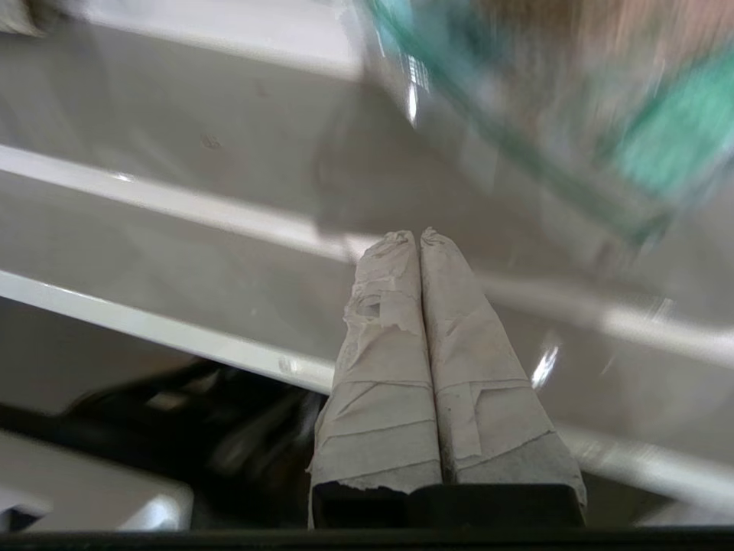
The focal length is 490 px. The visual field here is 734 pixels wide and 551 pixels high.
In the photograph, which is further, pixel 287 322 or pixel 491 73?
pixel 491 73

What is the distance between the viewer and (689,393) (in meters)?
0.164

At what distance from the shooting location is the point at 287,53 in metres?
0.314

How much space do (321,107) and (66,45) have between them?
18.5 centimetres

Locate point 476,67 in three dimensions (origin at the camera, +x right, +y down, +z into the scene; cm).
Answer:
(5.4, -10.2, 24.0)

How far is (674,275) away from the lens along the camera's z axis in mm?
201

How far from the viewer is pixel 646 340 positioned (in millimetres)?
178

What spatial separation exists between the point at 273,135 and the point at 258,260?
0.085 m

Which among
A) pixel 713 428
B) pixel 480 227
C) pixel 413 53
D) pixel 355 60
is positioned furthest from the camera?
pixel 355 60

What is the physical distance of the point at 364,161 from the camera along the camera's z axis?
244mm

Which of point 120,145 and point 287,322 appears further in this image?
point 120,145

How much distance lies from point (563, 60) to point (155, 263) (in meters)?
0.200

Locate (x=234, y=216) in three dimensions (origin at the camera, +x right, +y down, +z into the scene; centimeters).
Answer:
(-5.7, -2.6, 21.3)

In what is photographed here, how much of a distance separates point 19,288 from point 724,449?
0.256 meters

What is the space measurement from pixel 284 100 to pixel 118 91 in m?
0.091

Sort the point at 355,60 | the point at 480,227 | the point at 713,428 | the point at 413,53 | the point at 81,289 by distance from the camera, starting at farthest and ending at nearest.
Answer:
the point at 355,60
the point at 413,53
the point at 480,227
the point at 81,289
the point at 713,428

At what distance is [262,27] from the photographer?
31.2cm

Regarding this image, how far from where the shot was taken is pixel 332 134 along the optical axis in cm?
25.5

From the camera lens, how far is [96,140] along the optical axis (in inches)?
9.47

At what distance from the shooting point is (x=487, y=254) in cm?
20.7

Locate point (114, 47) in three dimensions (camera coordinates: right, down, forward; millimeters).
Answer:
(-164, -149, 319)

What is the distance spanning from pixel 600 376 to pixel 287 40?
0.268 m

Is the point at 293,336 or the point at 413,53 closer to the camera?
the point at 293,336
